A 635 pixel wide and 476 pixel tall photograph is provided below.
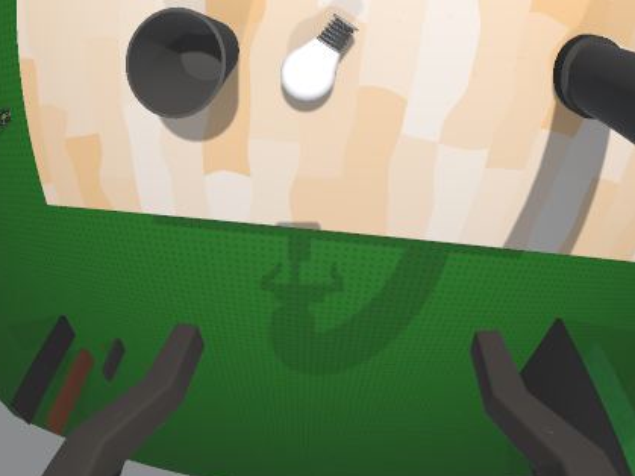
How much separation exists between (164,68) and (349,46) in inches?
6.63

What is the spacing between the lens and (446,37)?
0.922 feet

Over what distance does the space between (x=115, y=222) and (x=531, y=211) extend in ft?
5.529

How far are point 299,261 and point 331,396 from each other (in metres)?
1.125

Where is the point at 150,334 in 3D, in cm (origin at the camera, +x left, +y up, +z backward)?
(101.7, -56.5, -200.2)

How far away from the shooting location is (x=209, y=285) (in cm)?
172.2

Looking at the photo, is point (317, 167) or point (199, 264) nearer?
point (317, 167)

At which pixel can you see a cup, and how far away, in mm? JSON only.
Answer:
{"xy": [179, 61], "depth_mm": 307}

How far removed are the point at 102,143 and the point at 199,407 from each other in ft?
8.519

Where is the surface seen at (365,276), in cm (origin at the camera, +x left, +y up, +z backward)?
(-21.5, -17.3, -161.3)

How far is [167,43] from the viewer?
0.278 meters

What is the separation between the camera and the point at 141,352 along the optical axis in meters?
2.130

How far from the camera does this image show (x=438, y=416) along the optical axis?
2.343 m

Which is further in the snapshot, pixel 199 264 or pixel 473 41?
pixel 199 264

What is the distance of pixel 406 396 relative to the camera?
2.183 metres

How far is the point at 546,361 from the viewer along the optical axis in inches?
68.06

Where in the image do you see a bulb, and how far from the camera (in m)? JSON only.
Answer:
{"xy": [315, 62], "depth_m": 0.270}

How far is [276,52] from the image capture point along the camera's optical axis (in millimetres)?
305
